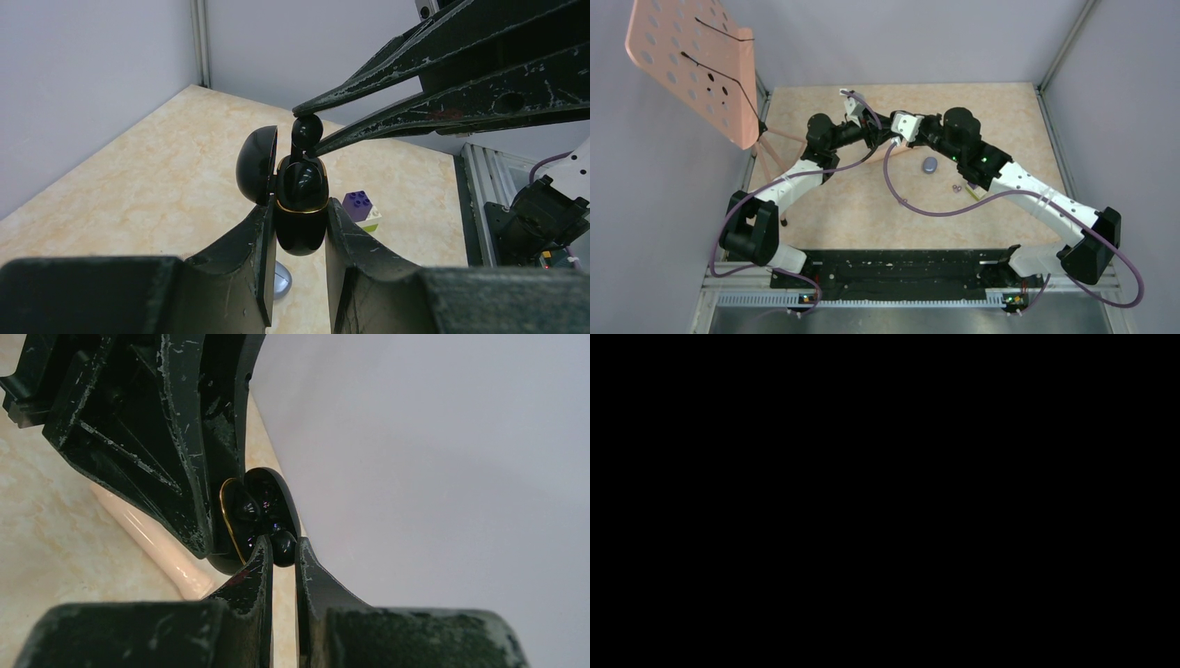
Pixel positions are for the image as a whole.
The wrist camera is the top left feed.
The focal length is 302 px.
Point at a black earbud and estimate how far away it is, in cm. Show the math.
Location: (307, 129)
Edge pixels: (291, 138), (320, 139)
Span in the image = √((320 − 291)² + (139 − 138)²) = 29 px
True span ≈ 1.3 cm
Distance = focal length × true span ÷ span in the image = 302 × 1.3 ÷ 29 = 13.5 cm
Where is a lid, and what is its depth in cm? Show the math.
Location: (256, 163)
Edge pixels: (237, 161), (273, 165)
Span in the image = √((273 − 237)² + (165 − 161)²) = 36 px
True span ≈ 1.5 cm
Distance = focal length × true span ÷ span in the image = 302 × 1.5 ÷ 36 = 12.6 cm
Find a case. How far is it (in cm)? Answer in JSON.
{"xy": [300, 226], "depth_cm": 11.8}
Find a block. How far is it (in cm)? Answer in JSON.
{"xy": [360, 209], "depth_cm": 45.6}
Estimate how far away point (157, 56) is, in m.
0.68
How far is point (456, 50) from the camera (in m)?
0.11
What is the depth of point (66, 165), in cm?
52.9
